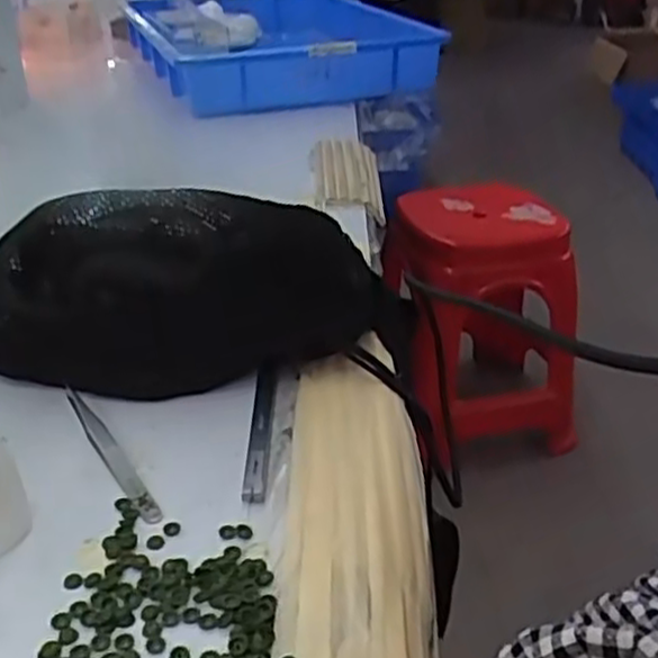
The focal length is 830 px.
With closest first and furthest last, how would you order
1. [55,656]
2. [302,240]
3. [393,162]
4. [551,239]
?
[55,656] → [302,240] → [551,239] → [393,162]

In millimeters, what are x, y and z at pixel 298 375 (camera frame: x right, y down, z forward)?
(-19, 29, 510)

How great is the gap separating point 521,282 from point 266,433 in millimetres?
1164

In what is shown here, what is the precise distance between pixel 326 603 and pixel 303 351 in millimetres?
200

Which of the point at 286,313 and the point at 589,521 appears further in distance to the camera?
the point at 589,521

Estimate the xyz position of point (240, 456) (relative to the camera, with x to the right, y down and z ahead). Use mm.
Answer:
(-48, 68, 439)

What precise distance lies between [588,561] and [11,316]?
1.512 m

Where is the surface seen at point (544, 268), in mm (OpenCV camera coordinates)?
(404, -113, 1555)

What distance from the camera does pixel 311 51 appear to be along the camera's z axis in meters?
1.047

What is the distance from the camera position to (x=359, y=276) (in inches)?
20.66

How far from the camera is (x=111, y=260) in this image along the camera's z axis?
48.8 centimetres

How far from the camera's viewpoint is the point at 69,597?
14.09 inches

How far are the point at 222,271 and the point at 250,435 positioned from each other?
0.097m

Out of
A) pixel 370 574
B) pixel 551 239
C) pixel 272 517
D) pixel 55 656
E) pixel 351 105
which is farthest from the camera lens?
pixel 551 239

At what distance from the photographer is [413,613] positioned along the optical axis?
1.174 ft

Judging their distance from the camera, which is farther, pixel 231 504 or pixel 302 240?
pixel 302 240

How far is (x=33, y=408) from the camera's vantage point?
48.6 cm

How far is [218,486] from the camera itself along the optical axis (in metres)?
0.421

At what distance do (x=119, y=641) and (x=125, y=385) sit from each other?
0.583 feet

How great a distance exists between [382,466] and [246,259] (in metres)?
0.145

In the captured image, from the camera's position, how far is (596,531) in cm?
169.7

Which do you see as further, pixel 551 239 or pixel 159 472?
pixel 551 239

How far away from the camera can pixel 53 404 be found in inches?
19.39
